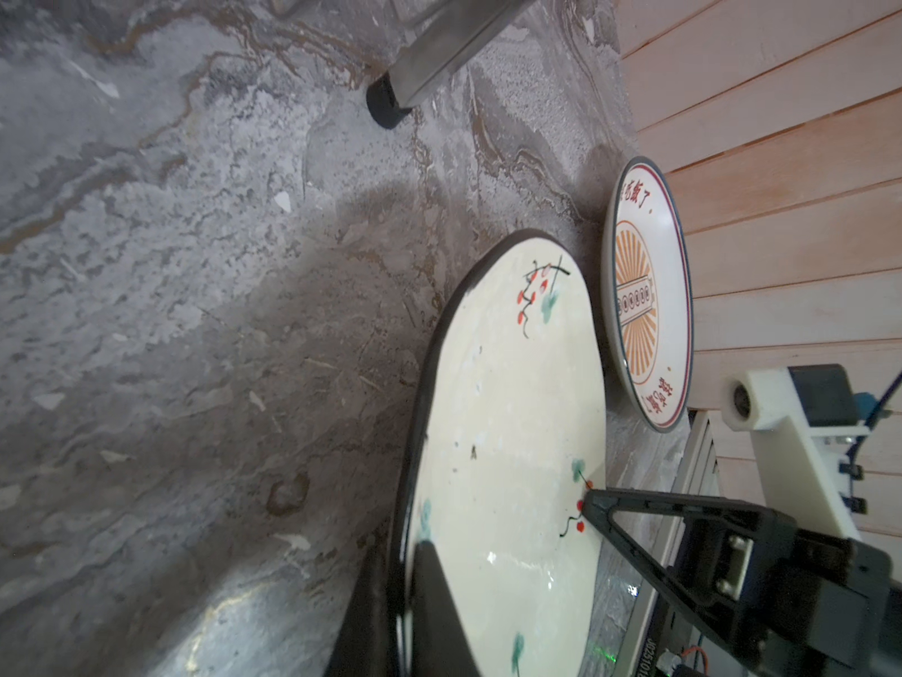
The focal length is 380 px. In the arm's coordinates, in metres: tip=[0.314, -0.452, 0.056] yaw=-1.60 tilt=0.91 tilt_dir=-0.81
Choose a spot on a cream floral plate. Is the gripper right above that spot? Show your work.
Cream floral plate: pixel (505, 445)
Where the gripper would land: (330, 525)
Error right in the image: about 0.069 m
Error up in the image: about 0.019 m
Image right, in the arm's axes = (cos(yaw), sin(yaw)) = (cos(-1.60), sin(-1.60)) = (-0.029, -1.000)
Image up, in the arm's axes = (-sin(yaw), cos(yaw)) = (1.000, -0.029)
Move = error right * image right + error up * image up = 0.069 * (-0.029, -1.000) + 0.019 * (1.000, -0.029) = (0.017, -0.070) m
New position = tip + move = (0.314, -0.452) + (0.017, -0.070) = (0.331, -0.522) m
Length of the move = sqrt(0.017^2 + (-0.070)^2) = 0.072 m
Lined up (within 0.02 m)? 0.072 >= 0.02, so no
